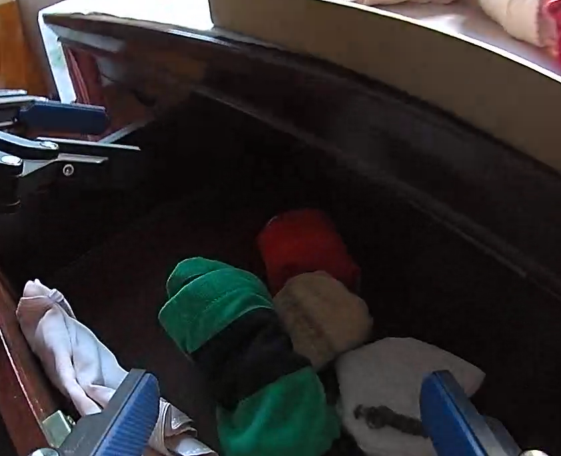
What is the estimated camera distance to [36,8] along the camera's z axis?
157.5 centimetres

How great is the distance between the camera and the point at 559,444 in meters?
0.173

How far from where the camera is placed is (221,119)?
1.145ft

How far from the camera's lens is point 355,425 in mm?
182

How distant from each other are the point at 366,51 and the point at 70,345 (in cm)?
20.4

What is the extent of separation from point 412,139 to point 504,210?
50 millimetres

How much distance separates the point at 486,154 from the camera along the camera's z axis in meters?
0.142

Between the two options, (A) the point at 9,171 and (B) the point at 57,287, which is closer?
(A) the point at 9,171

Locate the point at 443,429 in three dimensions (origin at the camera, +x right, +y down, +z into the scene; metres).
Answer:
(0.042, 0.051, 0.090)

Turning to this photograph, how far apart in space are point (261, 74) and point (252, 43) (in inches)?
0.86

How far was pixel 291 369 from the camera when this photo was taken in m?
0.171

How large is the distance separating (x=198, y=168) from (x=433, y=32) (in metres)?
0.256

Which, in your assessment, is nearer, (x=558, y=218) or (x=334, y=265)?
(x=558, y=218)

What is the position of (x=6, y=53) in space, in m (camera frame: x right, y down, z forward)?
(-1.354, -0.901, 1.567)

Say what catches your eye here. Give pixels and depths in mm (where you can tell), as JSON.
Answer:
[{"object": "rolled underwear", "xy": [277, 374], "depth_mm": 170}, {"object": "open drawer", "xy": [4, 287]}]

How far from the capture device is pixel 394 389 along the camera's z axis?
19.0 centimetres

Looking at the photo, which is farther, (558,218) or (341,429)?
(341,429)

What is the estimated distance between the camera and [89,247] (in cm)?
31.1
